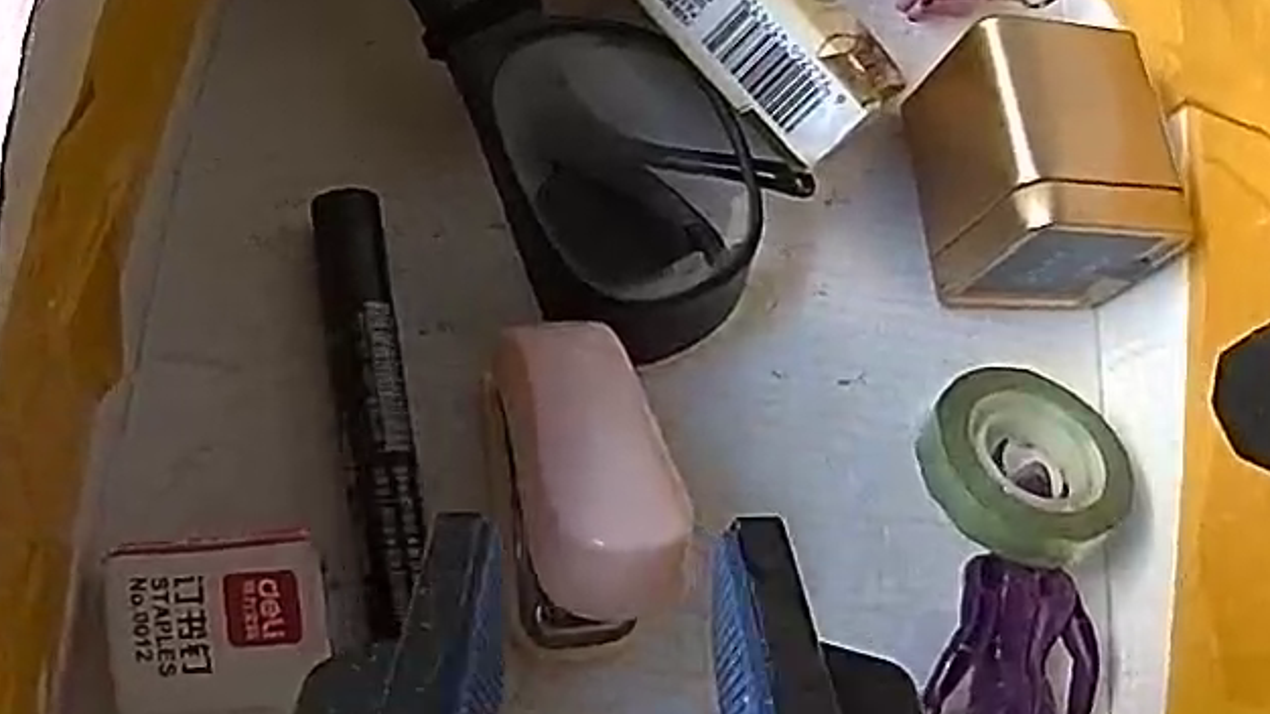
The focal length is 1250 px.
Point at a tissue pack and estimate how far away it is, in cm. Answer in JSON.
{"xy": [723, 11], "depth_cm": 24.4}
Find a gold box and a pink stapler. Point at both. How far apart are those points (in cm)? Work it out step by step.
Gold box: at (1051, 153), depth ≈ 25.1 cm
Pink stapler: at (595, 467), depth ≈ 20.3 cm
Gap across the image ≈ 11.1 cm
Depth gap = 25.1 − 20.3 = 4.8 cm
Total distance = √(gap across the image² + depth gap²) = √(11.1² + 4.8²) = 12.1 cm
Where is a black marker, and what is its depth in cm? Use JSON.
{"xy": [370, 394], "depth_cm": 22.8}
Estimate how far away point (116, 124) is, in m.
0.177
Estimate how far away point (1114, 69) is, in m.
0.267
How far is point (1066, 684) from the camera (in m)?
0.251
